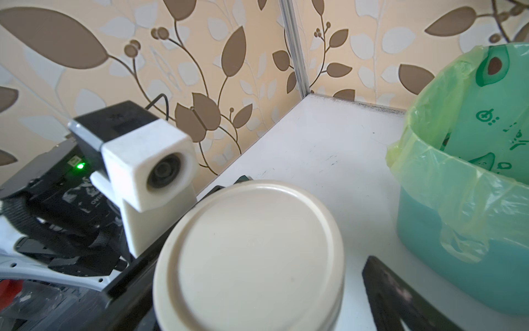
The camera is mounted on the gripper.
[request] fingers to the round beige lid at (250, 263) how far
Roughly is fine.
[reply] approx. 0.02 meters
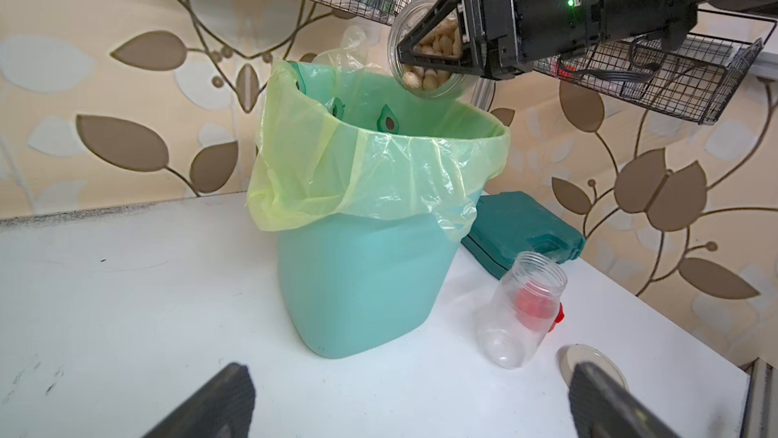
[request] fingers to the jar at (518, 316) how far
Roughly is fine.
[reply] approx. 0.33 meters
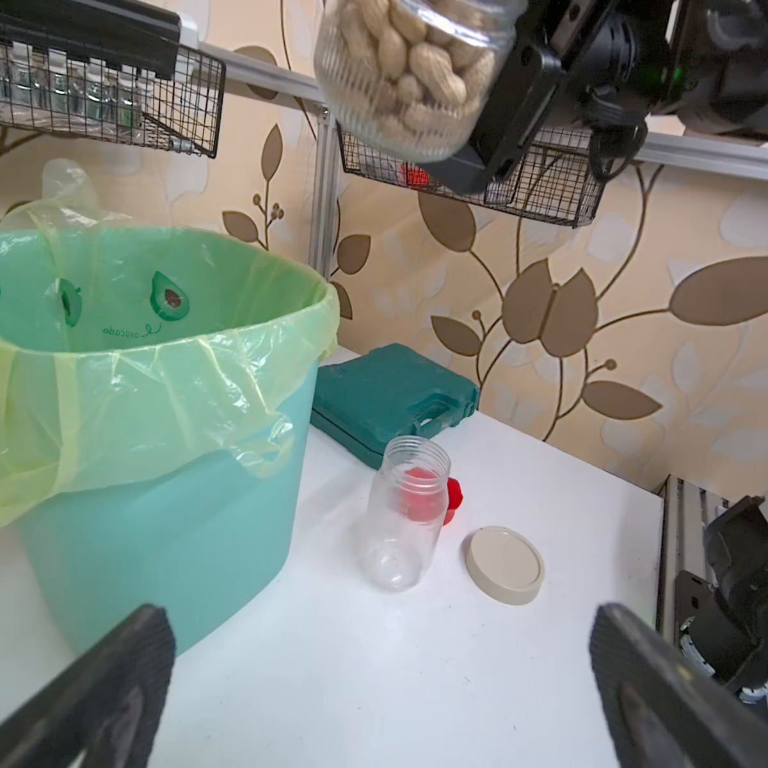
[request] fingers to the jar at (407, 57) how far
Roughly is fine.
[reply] approx. 0.20 meters
